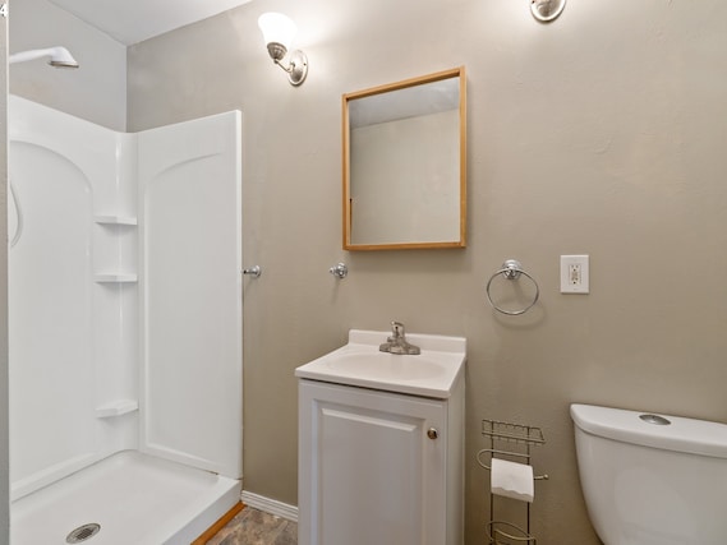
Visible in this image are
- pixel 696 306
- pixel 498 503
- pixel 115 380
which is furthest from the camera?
pixel 115 380

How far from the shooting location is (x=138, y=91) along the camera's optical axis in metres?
1.89

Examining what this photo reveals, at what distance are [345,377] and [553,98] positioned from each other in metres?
1.12

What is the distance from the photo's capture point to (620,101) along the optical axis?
1.05 meters

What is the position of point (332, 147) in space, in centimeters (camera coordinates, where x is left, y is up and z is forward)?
(13, 53, 142)

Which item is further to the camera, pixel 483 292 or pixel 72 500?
pixel 72 500

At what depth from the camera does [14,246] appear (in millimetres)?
1430

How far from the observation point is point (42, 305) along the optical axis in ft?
5.03

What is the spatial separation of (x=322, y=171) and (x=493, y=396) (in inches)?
43.7

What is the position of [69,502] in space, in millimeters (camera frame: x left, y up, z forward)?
(1336, -1044, 1507)

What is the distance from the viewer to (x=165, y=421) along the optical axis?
1752mm

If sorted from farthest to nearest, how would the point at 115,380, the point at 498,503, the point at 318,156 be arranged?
the point at 115,380 → the point at 318,156 → the point at 498,503

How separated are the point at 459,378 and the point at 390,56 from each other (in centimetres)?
123

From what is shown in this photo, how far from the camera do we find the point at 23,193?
1462mm

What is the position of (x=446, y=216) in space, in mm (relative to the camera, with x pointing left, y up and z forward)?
(-307, 209, 1245)

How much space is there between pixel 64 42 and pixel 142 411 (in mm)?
1927

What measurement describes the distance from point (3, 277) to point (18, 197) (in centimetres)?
121

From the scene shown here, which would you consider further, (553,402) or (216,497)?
(216,497)

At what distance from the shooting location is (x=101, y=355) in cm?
174

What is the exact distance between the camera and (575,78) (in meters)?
1.09

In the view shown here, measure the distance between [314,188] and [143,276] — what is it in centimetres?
111

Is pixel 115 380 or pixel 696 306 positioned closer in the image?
pixel 696 306

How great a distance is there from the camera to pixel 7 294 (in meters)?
0.63
